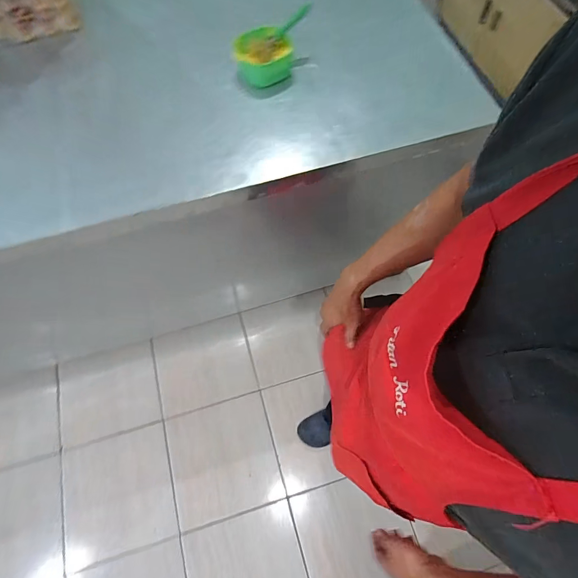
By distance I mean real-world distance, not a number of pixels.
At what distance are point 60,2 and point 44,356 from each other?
3.597 ft

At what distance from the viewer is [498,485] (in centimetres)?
23.7

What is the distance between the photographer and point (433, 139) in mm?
811

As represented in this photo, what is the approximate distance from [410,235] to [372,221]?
51.2 centimetres

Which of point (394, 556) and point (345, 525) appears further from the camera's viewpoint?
point (345, 525)

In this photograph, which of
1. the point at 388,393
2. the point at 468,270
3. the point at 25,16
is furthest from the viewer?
the point at 25,16

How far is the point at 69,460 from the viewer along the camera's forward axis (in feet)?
4.41

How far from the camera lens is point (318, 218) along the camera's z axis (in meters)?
0.94

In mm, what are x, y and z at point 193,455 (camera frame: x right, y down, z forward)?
(-374, 650, 1349)

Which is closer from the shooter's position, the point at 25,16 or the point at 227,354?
the point at 25,16

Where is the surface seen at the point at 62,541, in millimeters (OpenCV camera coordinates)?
(-863, 960, 1314)

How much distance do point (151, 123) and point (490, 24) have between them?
1812 millimetres

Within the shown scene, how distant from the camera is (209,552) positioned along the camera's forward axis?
3.986ft

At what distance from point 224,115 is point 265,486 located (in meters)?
1.26

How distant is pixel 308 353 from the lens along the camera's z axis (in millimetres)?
1451

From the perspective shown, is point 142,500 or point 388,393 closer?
point 388,393

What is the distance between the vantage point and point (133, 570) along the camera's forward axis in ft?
3.94

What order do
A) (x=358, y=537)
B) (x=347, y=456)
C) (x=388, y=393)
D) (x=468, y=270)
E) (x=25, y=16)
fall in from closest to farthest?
(x=468, y=270), (x=388, y=393), (x=347, y=456), (x=25, y=16), (x=358, y=537)

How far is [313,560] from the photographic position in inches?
48.04

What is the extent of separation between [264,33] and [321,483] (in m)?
1.45

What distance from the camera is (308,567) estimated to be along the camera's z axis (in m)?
1.21

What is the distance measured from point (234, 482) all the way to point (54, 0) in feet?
5.21

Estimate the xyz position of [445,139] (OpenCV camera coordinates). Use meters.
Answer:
(0.371, -0.354, 0.817)
